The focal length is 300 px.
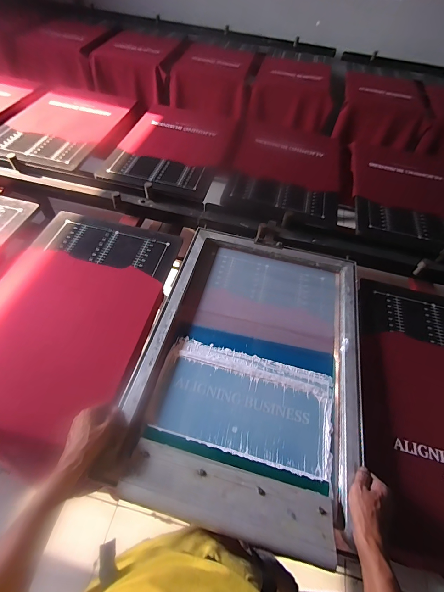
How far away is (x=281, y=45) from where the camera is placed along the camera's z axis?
6.008ft

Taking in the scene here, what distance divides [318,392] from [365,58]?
6.951 feet

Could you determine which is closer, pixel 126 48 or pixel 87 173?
pixel 87 173

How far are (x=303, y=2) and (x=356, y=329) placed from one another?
207.2 cm

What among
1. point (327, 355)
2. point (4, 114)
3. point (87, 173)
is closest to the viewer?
point (327, 355)

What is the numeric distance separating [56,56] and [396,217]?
198.1cm

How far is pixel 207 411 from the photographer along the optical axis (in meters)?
0.602

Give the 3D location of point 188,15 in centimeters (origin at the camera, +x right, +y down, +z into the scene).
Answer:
(-20.9, -177.1, 186.3)

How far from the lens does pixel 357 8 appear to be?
1.689m

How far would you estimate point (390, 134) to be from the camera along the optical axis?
1574mm

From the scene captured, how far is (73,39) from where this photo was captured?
1.590 metres

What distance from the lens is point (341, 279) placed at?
2.684 ft

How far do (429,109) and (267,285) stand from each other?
1475 mm

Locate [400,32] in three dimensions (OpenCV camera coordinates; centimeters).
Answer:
(101.6, -150.2, 170.0)

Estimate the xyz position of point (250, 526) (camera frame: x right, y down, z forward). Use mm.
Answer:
(43, 354, 462)

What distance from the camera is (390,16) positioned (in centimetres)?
166.7

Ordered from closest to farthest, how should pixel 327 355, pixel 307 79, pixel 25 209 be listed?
pixel 327 355, pixel 25 209, pixel 307 79

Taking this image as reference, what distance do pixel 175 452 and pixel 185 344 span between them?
0.224m

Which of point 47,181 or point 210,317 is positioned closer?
point 210,317

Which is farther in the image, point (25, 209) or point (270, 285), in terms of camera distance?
point (25, 209)

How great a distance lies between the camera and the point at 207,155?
3.907 ft

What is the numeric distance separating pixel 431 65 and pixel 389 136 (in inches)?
27.67

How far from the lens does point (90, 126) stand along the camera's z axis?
1236 millimetres
